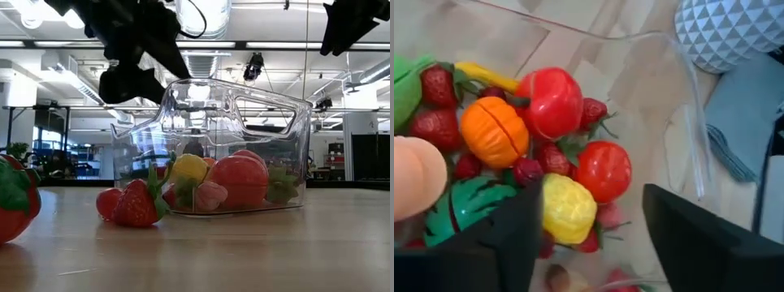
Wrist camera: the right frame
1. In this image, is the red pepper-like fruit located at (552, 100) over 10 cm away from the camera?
yes
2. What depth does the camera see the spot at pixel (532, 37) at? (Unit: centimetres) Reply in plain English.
From the lens, the spot at pixel (532, 37) is about 26.1 cm away.
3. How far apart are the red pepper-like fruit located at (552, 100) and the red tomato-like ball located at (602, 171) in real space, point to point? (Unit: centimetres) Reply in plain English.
Straight-line distance, the red pepper-like fruit located at (552, 100) to the red tomato-like ball located at (602, 171): 6.9 cm.
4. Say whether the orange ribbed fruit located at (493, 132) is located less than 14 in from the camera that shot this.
yes
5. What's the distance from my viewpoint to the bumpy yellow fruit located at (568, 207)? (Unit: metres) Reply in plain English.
Seen from the camera, the bumpy yellow fruit located at (568, 207) lies at a depth of 0.188 m.
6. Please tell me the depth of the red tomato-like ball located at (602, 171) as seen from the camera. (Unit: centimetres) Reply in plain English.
The camera sees the red tomato-like ball located at (602, 171) at a depth of 21.5 cm.
